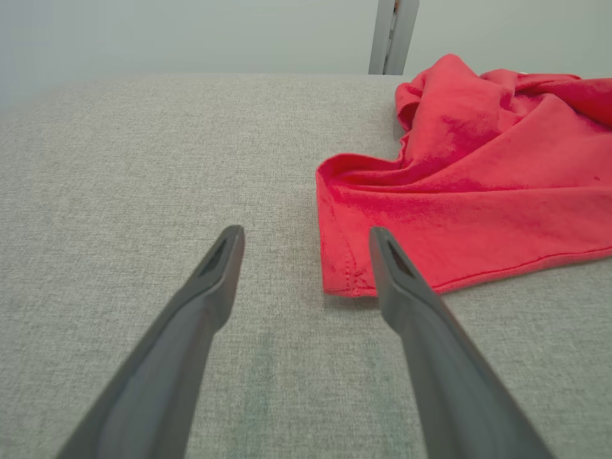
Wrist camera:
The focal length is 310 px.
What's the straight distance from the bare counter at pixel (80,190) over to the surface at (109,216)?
4.0 cm
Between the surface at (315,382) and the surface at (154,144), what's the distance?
21.3 cm
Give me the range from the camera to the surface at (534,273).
17.1 cm
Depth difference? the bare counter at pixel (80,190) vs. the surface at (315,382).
7.2 cm
